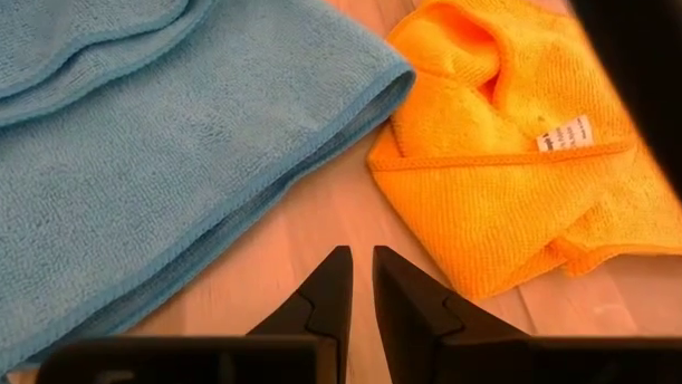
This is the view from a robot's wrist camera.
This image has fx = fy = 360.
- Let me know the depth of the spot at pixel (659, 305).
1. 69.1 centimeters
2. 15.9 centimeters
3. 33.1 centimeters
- 2
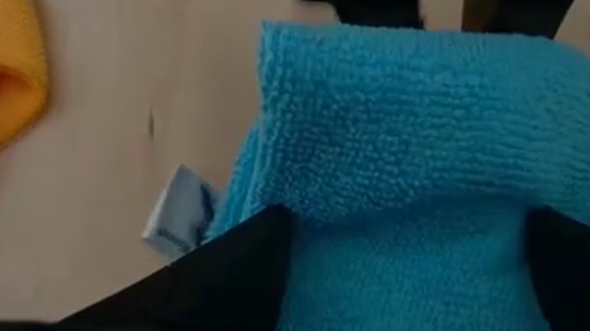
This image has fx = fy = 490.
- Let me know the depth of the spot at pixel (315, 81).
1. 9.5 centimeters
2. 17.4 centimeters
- 1
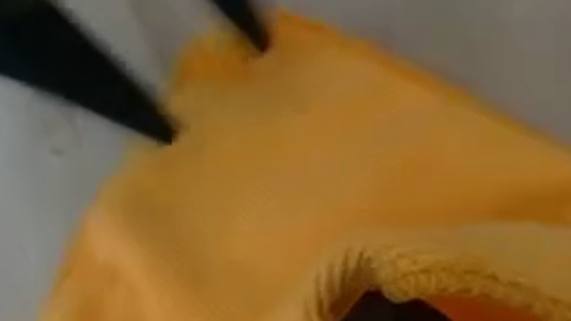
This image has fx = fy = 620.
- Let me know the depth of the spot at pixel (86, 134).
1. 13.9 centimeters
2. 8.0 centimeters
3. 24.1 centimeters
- 3
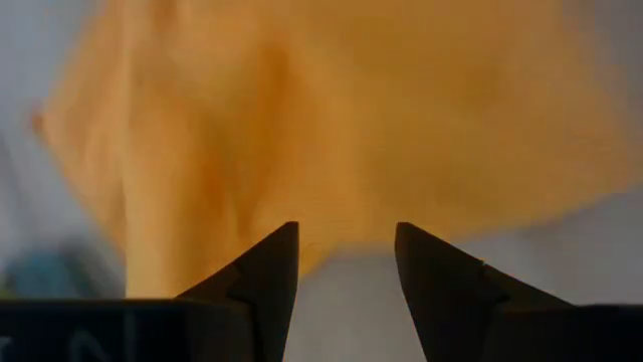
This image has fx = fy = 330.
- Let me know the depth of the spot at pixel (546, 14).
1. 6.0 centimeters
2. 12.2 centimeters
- 2
